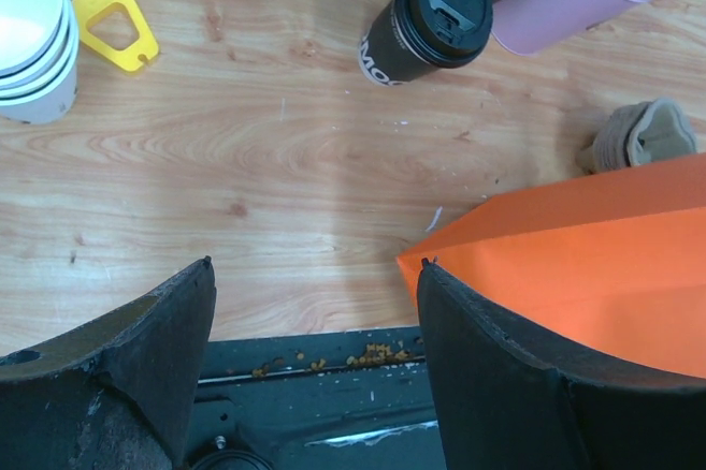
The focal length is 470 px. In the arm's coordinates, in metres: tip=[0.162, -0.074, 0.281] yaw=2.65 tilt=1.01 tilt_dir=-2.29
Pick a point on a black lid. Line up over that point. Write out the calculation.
Black lid: pixel (449, 3)
Spot straight below the gripper: (208, 260)
Gap right in the picture ≈ 0.168 m
Gap up in the picture ≈ 0.209 m
Picture right, in the arm's axes = (cos(yaw), sin(yaw)) = (cos(2.65), sin(2.65)) = (-0.882, 0.472)
Picture up, in the arm's axes = (-sin(yaw), cos(yaw)) = (-0.472, -0.882)
Move = gap right × picture right + gap up × picture up = 0.168 × (-0.882, 0.472) + 0.209 × (-0.472, -0.882) = (-0.247, -0.105) m
Target = tip + move = (0.162, -0.074) + (-0.247, -0.105) = (-0.085, -0.179) m
Distance to move = √((-0.247)² + (-0.105)²) = 0.268 m
Lined up already (within 0.02 m)? 0.268 ≥ 0.02, so no
